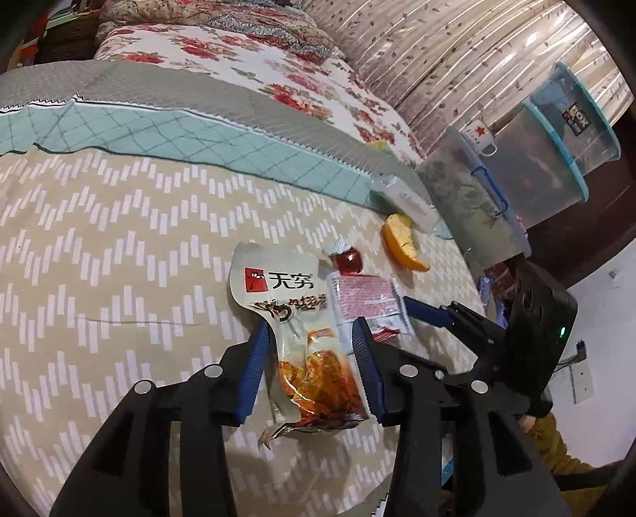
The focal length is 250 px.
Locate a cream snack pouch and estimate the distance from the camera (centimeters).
(294, 330), 13.6 centimetres
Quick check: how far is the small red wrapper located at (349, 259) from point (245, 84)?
Roughly 56.2 centimetres in a straight line.
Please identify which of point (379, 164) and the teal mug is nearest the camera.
I can't see the teal mug here.
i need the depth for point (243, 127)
Approximately 23.7 centimetres.
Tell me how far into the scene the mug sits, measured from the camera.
Somewhere near 52.6 centimetres.
